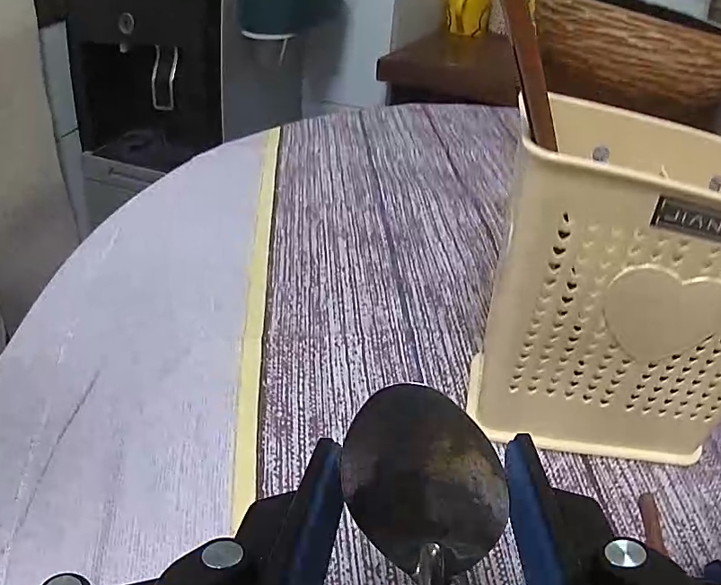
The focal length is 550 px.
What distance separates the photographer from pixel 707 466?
0.24 metres

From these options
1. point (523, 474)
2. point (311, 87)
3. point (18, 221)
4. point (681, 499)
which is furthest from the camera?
point (311, 87)

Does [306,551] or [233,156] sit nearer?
[306,551]

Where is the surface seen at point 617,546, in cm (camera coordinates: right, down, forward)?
(3.9, 4.0, 7.2)

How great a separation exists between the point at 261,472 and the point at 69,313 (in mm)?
178

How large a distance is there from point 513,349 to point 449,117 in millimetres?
434

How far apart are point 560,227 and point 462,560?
119 millimetres

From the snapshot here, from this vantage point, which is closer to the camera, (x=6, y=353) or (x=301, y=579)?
(x=301, y=579)

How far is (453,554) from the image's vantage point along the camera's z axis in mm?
110

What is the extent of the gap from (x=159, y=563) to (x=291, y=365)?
0.428 feet

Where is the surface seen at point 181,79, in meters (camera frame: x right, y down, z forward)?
(-0.267, -0.310, 0.735)

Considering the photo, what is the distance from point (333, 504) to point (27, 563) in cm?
19.1

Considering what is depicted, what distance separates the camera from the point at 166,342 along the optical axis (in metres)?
0.31

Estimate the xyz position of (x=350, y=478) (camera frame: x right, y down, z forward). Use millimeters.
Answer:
(-3, 41, 118)

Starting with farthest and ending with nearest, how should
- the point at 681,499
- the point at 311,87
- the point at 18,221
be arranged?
the point at 311,87
the point at 18,221
the point at 681,499

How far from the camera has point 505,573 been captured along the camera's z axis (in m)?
0.21

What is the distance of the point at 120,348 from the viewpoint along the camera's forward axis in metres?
0.30

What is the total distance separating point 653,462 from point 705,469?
0.109 ft

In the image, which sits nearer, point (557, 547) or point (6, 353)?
point (557, 547)

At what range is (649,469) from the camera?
24.6cm

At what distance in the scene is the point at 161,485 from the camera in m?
0.24

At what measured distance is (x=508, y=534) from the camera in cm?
22.1

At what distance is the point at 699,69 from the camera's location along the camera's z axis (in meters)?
0.64
